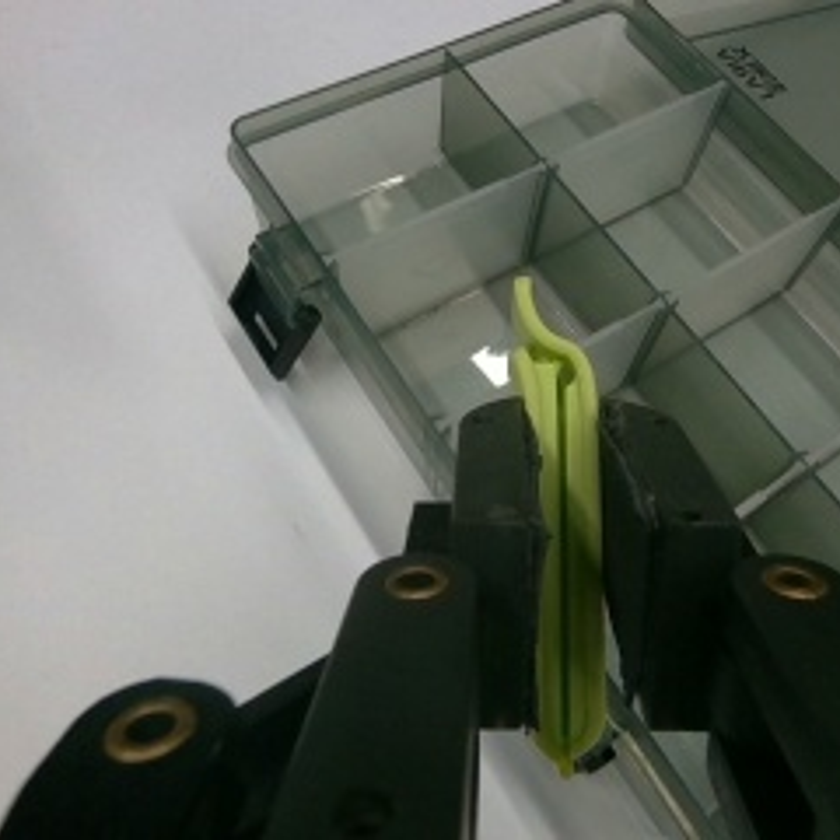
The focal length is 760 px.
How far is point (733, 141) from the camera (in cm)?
22.3
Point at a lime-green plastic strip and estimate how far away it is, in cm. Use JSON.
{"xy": [547, 365], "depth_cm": 9.2}
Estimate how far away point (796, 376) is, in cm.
21.9
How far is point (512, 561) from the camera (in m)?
0.07
